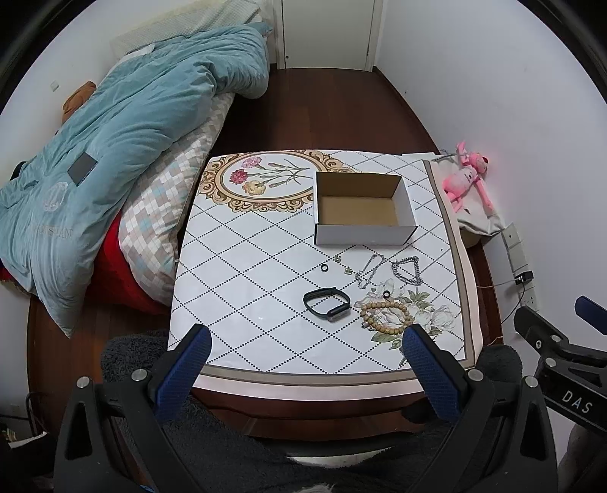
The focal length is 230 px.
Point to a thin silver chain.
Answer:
(369, 270)

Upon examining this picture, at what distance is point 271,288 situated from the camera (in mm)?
393

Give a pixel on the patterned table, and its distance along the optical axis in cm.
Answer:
(243, 266), 40.9 cm

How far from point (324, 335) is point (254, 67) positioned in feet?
3.657

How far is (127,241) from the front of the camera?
0.387 metres

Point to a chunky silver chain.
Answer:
[407, 270]

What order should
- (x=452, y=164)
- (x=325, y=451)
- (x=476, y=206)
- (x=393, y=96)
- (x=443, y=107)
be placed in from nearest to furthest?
1. (x=325, y=451)
2. (x=476, y=206)
3. (x=452, y=164)
4. (x=443, y=107)
5. (x=393, y=96)

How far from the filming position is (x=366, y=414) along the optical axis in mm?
309

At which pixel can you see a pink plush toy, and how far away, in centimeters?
(469, 178), 73.9 centimeters

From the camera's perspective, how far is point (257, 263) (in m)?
0.412

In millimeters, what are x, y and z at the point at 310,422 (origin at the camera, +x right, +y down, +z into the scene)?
(17, 558, 649)

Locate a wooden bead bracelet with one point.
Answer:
(385, 317)

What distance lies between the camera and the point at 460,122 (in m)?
0.807

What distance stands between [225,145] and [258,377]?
126.2 centimetres

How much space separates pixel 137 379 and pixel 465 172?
1063mm

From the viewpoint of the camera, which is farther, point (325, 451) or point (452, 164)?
point (452, 164)

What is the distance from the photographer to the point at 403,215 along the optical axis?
415 mm

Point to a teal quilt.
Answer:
[114, 152]

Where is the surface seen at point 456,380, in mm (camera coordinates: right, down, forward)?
(55, 45, 63)

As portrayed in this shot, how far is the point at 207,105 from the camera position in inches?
21.45

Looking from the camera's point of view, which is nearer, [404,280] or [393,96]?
[404,280]

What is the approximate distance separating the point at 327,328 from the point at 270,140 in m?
1.158

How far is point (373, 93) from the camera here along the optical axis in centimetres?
148.7
